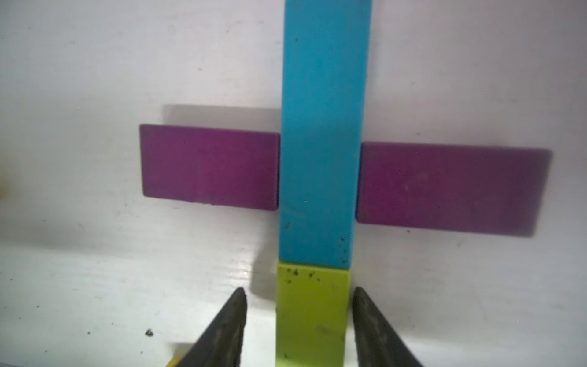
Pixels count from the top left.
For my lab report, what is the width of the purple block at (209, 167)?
around 1.0 in
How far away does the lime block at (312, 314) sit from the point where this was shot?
around 3.1 in
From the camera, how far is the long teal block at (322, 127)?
around 2.7 in
